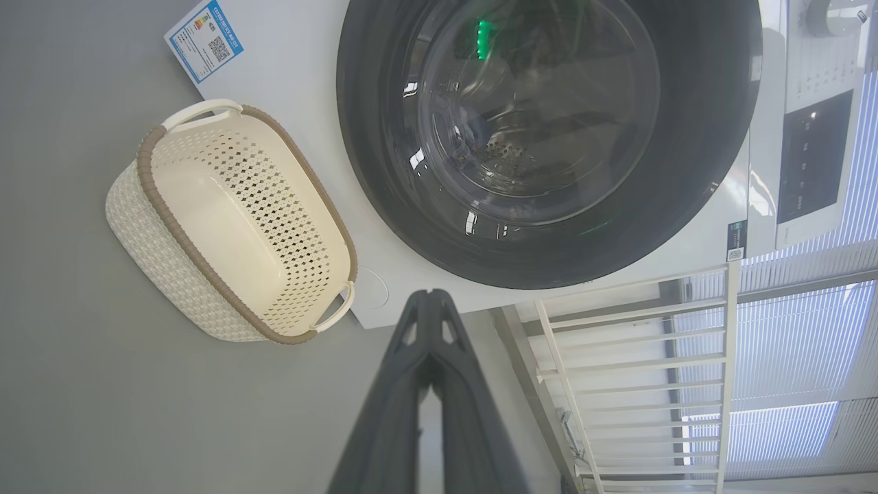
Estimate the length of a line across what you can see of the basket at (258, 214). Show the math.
True span ~ 22.8 cm
Edges: (158, 289), (314, 174)
Apparent span = sqrt((314 - 158)**2 + (289 - 174)**2) = 194 px
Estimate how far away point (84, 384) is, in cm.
29.4
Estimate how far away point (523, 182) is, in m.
0.470
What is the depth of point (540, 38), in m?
0.388
